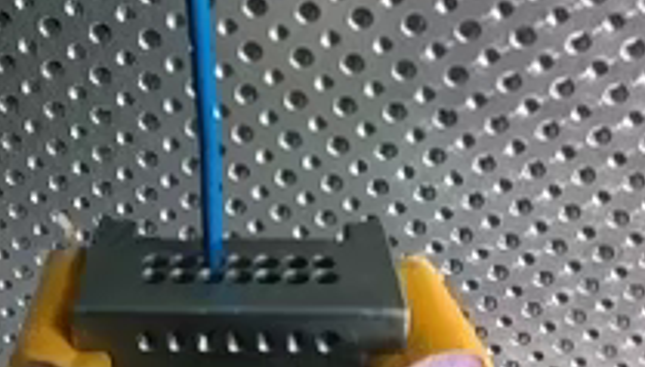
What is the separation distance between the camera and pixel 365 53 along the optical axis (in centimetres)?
36.1

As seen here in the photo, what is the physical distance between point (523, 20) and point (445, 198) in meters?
0.089

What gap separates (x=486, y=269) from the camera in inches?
16.97

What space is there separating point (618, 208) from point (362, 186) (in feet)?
0.348

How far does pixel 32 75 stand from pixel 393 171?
6.13 inches

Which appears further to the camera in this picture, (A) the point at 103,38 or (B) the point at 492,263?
(B) the point at 492,263

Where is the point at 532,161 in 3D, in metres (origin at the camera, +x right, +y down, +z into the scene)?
(0.086, -0.009, 0.395)

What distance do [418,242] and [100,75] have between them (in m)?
0.158

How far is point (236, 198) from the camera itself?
0.409m

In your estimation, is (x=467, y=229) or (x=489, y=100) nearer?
(x=489, y=100)

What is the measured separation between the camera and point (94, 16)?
0.353 metres

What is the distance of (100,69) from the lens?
1.224ft

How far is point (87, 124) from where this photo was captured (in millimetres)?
386

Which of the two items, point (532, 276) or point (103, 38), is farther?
point (532, 276)

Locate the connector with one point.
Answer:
[239, 297]

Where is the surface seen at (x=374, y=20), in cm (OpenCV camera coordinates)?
(2.0, -6.2, 35.2)

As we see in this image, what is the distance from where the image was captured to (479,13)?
34.9cm

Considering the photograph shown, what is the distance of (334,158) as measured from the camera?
0.393 metres
